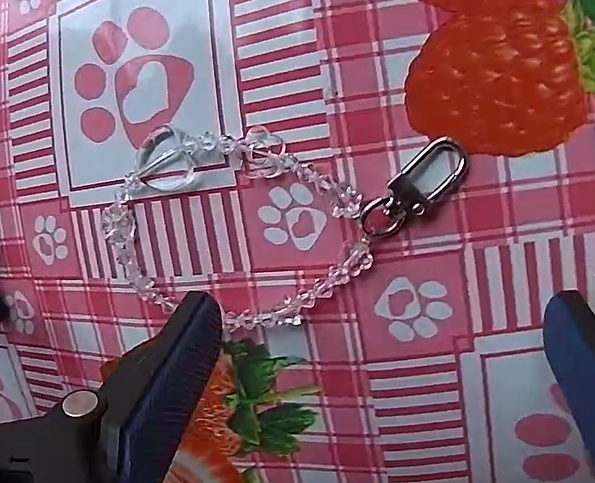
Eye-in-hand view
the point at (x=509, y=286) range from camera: 5.0 inches
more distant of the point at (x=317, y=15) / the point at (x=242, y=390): the point at (x=242, y=390)
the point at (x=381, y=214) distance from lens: 5.2 inches
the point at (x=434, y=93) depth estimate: 4.9 inches
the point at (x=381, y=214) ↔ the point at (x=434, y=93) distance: 1.4 inches
